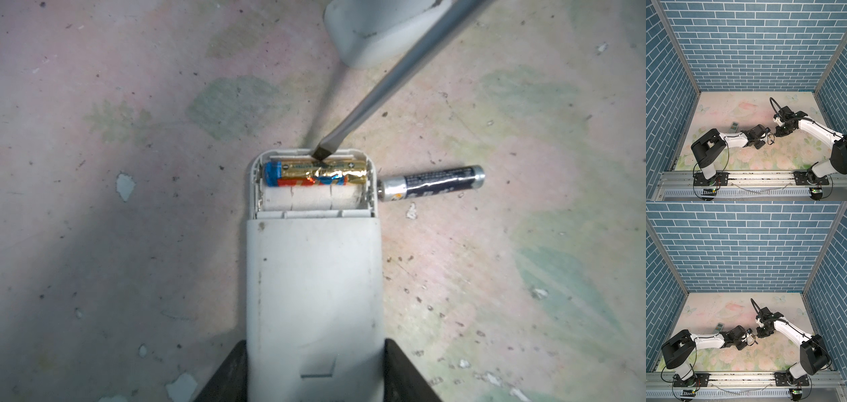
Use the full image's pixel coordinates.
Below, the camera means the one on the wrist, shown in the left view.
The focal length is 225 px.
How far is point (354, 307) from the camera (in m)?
0.09
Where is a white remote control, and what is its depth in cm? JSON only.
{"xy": [313, 285], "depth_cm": 8.6}
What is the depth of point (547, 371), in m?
0.10
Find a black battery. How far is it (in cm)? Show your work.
Location: (433, 183)
Opposite edges: (379, 191), (484, 175)
Span in the image = sqrt((484 - 379)**2 + (191 - 175)**2) = 106 px
Actual span ~ 4.4 cm
Depth = focal length * actual span / span in the image = 225 * 4.4 / 106 = 9.3 cm
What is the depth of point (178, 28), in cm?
11.6
